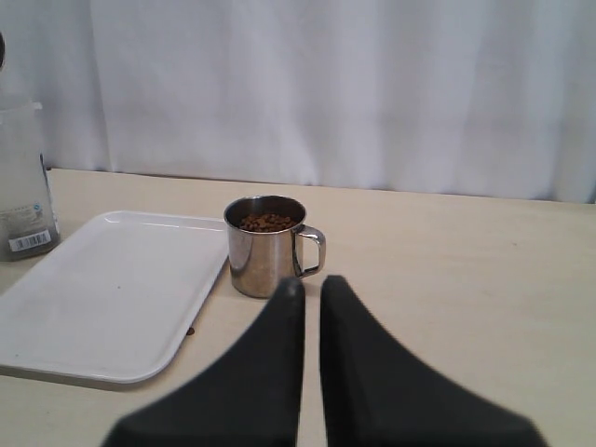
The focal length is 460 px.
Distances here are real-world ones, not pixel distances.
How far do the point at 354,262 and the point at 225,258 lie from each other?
0.491ft

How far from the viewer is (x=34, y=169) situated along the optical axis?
1.657ft

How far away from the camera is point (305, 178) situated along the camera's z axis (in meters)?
0.73

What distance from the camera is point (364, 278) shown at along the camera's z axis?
506mm

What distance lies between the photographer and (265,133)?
2.317ft

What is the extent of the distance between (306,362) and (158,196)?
400mm

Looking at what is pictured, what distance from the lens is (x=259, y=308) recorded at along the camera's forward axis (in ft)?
1.50

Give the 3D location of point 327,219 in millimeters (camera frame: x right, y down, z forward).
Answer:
(42, 19, 634)

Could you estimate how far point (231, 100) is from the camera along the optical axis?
689mm

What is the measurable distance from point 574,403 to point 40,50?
79.9cm

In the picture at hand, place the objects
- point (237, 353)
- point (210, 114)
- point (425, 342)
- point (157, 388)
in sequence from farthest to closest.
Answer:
1. point (210, 114)
2. point (425, 342)
3. point (157, 388)
4. point (237, 353)

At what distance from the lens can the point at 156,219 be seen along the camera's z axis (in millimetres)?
613

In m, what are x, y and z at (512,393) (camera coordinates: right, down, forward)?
(0.171, 0.149, 0.369)

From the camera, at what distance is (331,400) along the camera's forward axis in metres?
0.09

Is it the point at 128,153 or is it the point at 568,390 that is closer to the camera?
the point at 568,390

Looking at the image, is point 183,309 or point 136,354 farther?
point 183,309

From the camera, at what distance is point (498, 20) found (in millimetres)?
585

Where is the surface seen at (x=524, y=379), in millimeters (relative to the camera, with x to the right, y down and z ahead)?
(188, 144, 383)

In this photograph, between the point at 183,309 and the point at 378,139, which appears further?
the point at 378,139

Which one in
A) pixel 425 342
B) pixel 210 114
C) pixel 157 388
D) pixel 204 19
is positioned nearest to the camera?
pixel 157 388

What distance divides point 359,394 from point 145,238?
1.801 ft

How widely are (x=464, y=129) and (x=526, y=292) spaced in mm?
262

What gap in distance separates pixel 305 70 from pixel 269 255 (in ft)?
1.05
